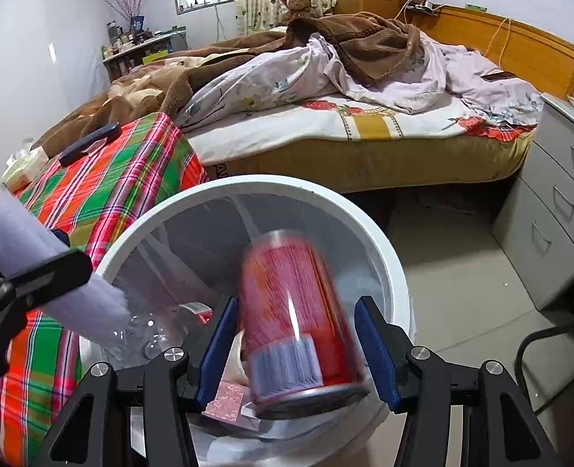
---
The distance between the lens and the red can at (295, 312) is 10 cm.
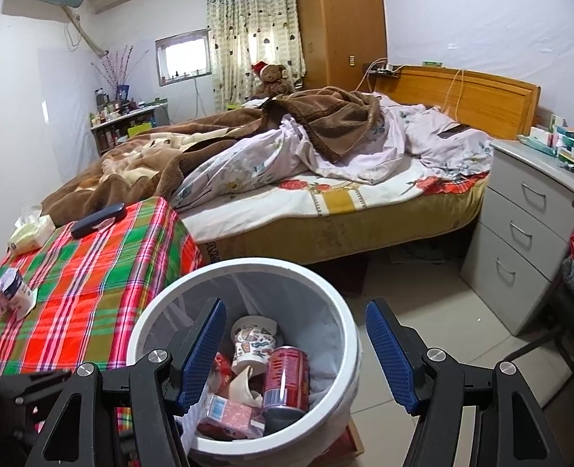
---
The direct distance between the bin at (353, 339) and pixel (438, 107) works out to 152 cm.
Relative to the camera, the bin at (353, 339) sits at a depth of 23 cm.
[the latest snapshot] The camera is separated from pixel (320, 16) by 156 cm.
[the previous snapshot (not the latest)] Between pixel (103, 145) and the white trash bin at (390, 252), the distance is 50 cm.
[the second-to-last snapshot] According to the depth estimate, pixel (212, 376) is 7 cm from the camera.
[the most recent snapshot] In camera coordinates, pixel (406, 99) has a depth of 153 cm.
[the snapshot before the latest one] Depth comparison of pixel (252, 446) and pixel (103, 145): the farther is pixel (103, 145).
